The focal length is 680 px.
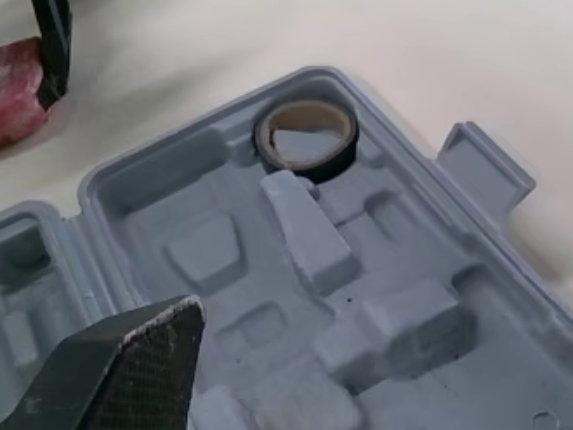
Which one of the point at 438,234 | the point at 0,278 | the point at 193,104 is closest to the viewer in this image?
the point at 438,234

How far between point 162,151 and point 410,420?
0.496 feet

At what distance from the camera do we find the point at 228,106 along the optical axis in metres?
0.291

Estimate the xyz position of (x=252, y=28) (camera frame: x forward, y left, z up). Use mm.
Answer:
(357, 16, 94)

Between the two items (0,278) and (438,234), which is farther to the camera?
(0,278)

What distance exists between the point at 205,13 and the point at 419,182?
18.1cm

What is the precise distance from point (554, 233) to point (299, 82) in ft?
0.414

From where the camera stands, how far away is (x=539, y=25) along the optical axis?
31.3cm

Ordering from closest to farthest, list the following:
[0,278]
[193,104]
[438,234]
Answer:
[438,234]
[0,278]
[193,104]

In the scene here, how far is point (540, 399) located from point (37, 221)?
19.5cm

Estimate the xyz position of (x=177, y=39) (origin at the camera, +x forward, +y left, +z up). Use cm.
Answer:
(36.5, 5.4, 9.0)

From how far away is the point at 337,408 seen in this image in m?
0.206

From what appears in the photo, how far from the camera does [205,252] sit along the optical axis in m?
0.261

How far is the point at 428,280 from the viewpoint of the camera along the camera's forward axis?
223 mm

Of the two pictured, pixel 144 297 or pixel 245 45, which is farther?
pixel 245 45

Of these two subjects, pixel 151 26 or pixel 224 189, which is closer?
pixel 224 189

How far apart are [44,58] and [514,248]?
25.1 centimetres

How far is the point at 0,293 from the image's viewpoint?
27.2 cm

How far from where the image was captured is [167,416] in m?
0.087

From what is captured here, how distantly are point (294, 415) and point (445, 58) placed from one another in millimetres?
183

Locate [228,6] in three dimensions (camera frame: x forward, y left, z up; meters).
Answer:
(0.374, 0.030, 0.110)

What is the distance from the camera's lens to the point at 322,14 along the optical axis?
13.85 inches

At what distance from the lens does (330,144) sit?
0.919 ft
